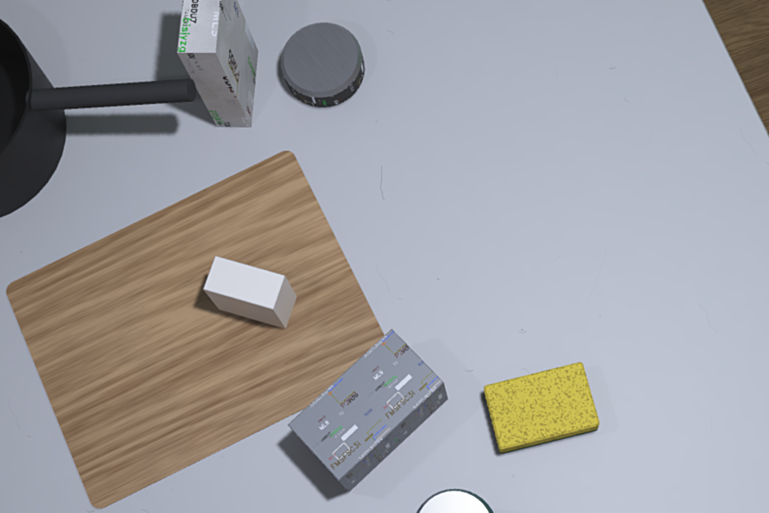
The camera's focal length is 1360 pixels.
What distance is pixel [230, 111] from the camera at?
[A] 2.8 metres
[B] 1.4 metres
[B]
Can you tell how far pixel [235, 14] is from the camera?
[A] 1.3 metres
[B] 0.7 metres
[A]
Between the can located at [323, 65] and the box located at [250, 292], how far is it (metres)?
0.3 metres
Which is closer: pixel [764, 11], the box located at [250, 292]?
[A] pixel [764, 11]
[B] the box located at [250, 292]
[B]
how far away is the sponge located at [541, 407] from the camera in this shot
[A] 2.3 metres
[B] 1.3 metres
[B]
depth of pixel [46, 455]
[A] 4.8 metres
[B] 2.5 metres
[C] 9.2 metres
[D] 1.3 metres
[D]
